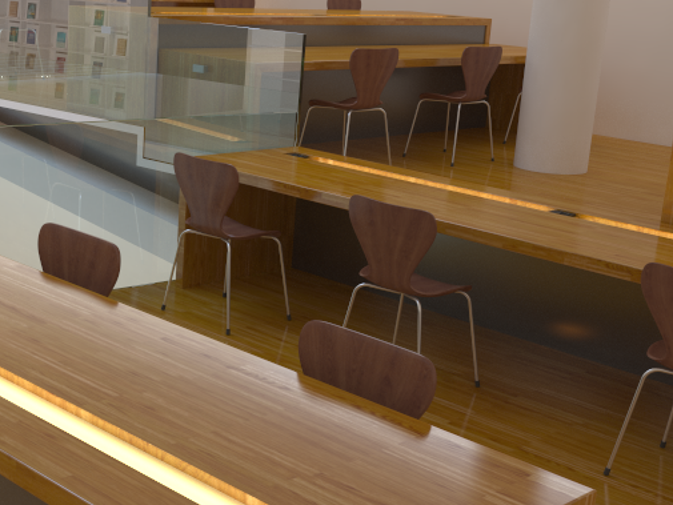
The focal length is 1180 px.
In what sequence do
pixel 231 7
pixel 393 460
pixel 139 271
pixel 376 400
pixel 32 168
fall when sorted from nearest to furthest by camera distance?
pixel 393 460 → pixel 376 400 → pixel 32 168 → pixel 139 271 → pixel 231 7

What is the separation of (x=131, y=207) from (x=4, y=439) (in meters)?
3.16

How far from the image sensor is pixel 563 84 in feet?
22.6

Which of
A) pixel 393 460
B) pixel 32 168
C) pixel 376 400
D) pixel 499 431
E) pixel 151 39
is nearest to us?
pixel 393 460

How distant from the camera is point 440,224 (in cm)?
437

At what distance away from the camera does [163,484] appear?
2.07 meters

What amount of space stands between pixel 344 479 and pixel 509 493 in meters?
0.29

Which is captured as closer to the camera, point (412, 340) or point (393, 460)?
point (393, 460)

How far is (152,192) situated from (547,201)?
1731 mm

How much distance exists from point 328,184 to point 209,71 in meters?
1.54

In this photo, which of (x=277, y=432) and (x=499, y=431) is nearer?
(x=277, y=432)

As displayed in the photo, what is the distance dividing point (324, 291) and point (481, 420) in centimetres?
159

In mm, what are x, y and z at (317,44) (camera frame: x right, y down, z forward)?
(-120, -1298, 7417)

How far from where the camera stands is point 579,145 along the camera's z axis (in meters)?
7.00

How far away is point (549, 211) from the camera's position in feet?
15.5

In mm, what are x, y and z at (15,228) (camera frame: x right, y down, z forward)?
(-1341, -101, 4848)

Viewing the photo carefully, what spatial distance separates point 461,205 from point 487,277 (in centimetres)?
59

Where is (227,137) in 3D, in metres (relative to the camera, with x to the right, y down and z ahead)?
(-0.51, -0.54, 5.53)

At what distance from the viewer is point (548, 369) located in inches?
185

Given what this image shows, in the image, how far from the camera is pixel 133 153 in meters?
5.18

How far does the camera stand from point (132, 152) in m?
5.18

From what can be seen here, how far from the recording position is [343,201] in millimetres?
4664

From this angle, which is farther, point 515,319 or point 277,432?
point 515,319
